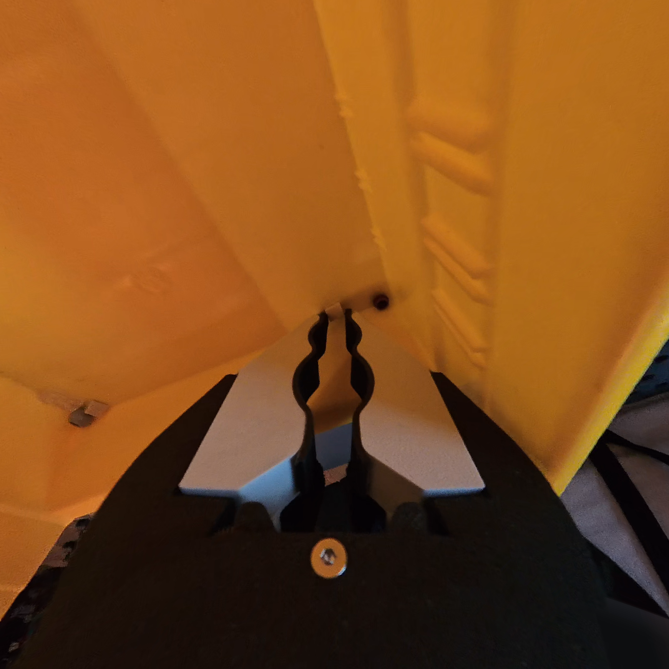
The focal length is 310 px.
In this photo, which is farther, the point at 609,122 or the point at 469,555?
the point at 469,555

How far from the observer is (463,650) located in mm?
40

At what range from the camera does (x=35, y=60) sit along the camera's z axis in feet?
0.270

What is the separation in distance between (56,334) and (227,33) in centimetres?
13.3

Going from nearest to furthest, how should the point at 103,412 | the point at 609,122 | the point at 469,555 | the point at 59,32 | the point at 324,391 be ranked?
the point at 609,122, the point at 469,555, the point at 59,32, the point at 324,391, the point at 103,412

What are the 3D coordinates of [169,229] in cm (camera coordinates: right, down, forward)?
(-6.1, -3.8, 11.6)

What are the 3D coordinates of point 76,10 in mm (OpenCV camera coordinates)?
(-62, -78, 78)

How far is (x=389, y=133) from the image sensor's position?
0.070m

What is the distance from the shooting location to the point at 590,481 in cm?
23.5

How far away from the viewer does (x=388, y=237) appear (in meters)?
0.113

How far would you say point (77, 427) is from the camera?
0.169 meters

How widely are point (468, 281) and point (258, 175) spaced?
0.082 meters

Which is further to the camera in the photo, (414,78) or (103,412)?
(103,412)

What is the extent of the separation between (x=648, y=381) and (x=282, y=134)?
297mm

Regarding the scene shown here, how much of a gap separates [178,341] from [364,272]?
0.095 metres

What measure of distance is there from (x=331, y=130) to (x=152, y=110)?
53 mm

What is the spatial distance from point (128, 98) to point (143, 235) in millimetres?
41

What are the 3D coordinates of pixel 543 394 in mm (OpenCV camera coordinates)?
(41, 12, 59)

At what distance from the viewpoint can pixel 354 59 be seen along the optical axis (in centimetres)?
7.1

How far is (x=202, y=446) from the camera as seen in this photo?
73 mm

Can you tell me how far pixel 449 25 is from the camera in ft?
0.136

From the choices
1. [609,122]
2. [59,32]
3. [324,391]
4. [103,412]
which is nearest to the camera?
[609,122]

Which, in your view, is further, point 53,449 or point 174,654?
point 53,449
